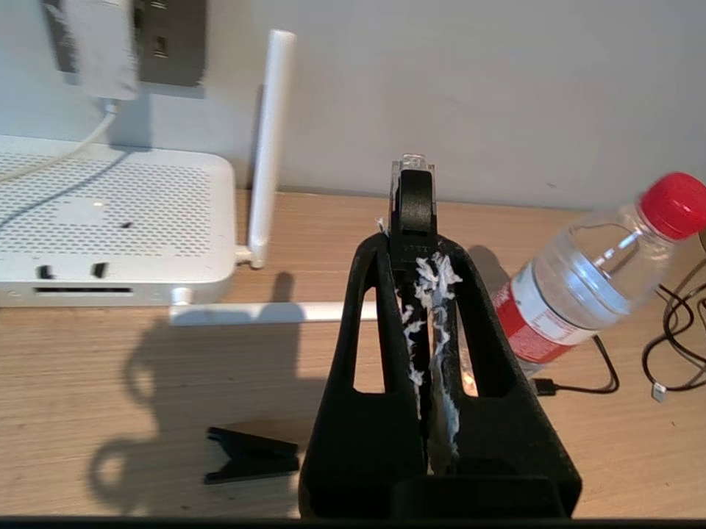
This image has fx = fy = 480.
i need the depth for the point at (478, 232)
45.9 centimetres.
Camera-to-router at (65, 215) range?
31.7 centimetres.
For the socket at (171, 38) and the adapter at (102, 45), whose distance to the camera is larger?
The socket.
How much distance separates the camera from the point at (440, 292)?
9.9 centimetres.
Can you tell me whether the point at (676, 383) or the point at (91, 217) is closer to the camera?
The point at (91, 217).
I need the actual distance from the router at (65, 215) to the socket at (171, 38), not the on-screen one.
13.5 centimetres.
The point at (24, 477) or the point at (648, 54), farther from camera?
The point at (648, 54).
